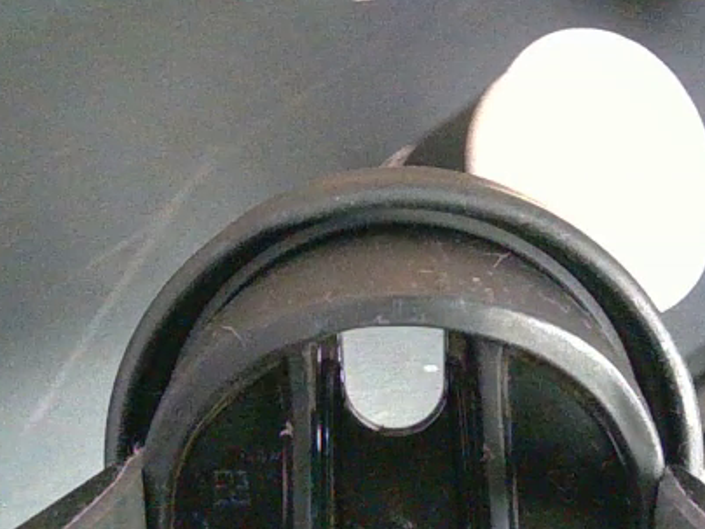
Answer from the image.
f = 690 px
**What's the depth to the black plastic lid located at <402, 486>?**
Around 3.6 inches.

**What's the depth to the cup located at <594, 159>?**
Around 7.9 inches.

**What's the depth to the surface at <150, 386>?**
Around 4.0 inches.

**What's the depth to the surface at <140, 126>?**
Around 9.7 inches.

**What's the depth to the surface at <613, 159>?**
Around 8.0 inches.

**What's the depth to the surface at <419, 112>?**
Around 11.9 inches.

